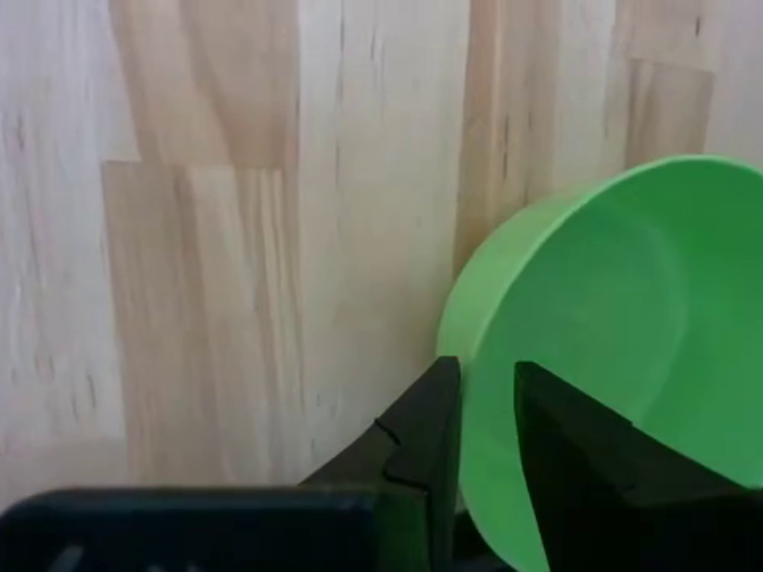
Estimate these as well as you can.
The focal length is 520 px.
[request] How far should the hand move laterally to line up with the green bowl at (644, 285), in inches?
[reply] right: 2.2 inches
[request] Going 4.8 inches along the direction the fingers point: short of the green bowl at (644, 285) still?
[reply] no
